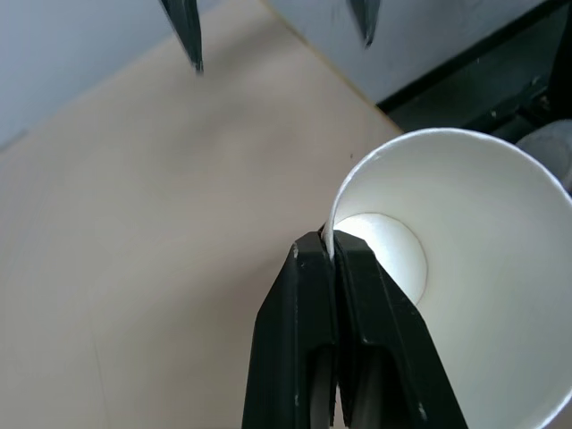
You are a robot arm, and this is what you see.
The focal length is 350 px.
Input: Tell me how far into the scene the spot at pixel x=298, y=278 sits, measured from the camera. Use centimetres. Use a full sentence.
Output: Along the camera's viewing axis, the spot at pixel x=298, y=278 is 6.7 centimetres out.
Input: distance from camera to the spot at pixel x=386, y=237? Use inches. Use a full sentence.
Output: In camera coordinates, the spot at pixel x=386, y=237 has a depth of 5.7 inches.
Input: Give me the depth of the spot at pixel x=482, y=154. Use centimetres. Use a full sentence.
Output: Relative to the camera, the spot at pixel x=482, y=154 sits at a depth of 8.6 centimetres.
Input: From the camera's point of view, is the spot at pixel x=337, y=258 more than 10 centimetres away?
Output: no
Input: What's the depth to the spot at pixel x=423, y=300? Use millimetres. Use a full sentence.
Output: The distance from the camera to the spot at pixel x=423, y=300 is 145 millimetres.
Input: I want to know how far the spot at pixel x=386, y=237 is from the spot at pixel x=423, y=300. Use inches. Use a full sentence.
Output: As the crow flies, the spot at pixel x=386, y=237 to the spot at pixel x=423, y=300 is 1.2 inches.
